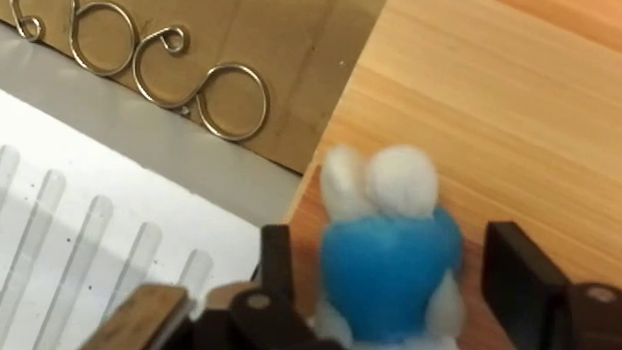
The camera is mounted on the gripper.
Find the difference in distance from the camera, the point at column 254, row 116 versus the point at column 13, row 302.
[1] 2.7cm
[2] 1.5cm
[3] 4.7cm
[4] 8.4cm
4

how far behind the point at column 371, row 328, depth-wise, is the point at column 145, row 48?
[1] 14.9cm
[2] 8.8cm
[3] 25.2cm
1

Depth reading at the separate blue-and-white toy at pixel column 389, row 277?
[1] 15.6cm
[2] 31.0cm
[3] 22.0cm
1

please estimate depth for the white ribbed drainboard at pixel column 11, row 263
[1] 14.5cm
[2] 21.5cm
2

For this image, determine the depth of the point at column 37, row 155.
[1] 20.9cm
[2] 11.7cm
1

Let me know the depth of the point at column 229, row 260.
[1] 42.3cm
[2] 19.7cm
2

